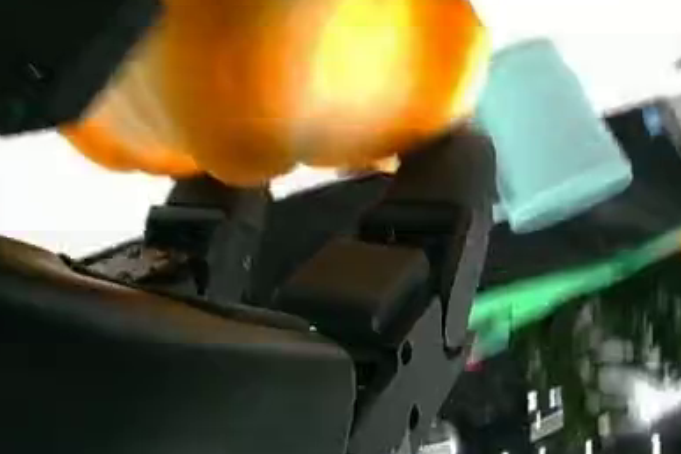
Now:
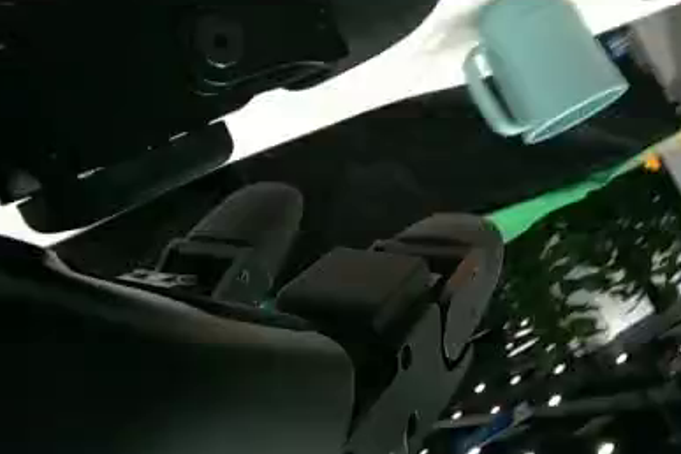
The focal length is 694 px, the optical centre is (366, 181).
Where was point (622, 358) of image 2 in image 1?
[655, 450]
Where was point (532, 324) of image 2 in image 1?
[560, 405]
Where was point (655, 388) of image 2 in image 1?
out of view
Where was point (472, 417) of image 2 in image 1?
out of view
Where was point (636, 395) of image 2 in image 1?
out of view
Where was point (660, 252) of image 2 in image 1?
out of view
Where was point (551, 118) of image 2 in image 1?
[539, 199]
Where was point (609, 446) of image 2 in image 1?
out of view
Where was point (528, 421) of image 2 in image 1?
out of view
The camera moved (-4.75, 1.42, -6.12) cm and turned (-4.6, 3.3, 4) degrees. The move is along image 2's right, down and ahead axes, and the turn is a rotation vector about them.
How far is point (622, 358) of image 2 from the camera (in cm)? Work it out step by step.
Match in image 1: (655, 450)
Lens distortion: small
Corrected for the turn = (655, 450) rotated by (4.6, -3.3, -4) degrees = (618, 364)
Disparity in y = 364 − 358 = 6 px, too small to triangulate
Estimated depth ≈ 451.3 cm
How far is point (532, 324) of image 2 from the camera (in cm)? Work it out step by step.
Match in image 1: (560, 405)
Lens distortion: small
Corrected for the turn = (560, 405) rotated by (4.6, -3.3, -4) degrees = (527, 330)
Disparity in y = 330 − 324 = 6 px, too small to triangulate
Estimated depth ≈ 432.0 cm
